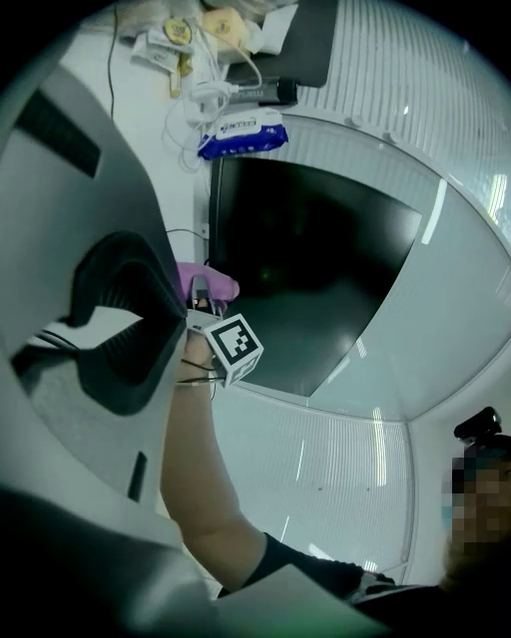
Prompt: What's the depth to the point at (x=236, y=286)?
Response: 308 mm or so.

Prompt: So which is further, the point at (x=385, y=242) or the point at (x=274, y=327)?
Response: The point at (x=274, y=327) is more distant.

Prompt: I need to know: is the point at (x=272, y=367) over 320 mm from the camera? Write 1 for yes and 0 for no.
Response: 1

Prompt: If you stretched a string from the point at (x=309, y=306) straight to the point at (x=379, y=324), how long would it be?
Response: About 357 mm.

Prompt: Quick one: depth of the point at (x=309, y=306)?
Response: Roughly 297 mm.

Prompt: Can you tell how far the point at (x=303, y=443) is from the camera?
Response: Looks like 743 mm.

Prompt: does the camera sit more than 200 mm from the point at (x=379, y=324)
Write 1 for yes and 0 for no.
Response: 1

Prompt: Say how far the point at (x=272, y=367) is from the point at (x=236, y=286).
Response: I get 271 mm.

